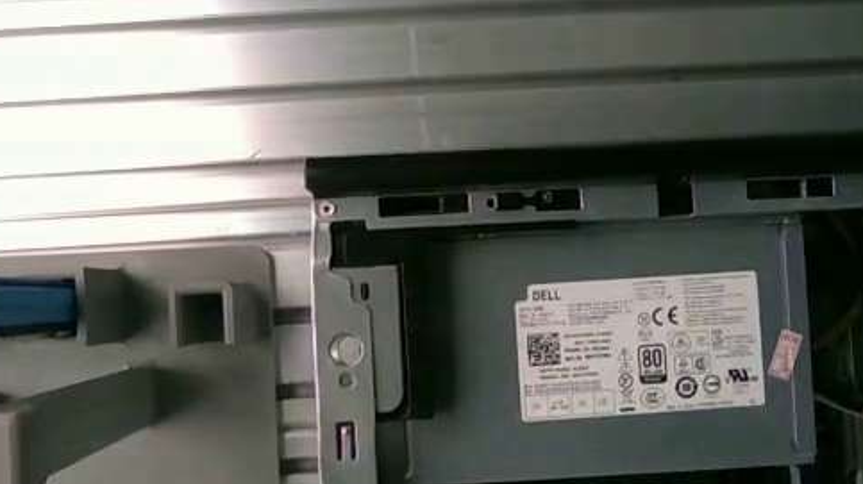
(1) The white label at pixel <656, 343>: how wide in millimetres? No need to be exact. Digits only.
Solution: 42
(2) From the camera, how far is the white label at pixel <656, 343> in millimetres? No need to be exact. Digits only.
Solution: 219
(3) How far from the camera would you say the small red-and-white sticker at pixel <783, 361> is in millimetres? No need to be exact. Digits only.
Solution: 220
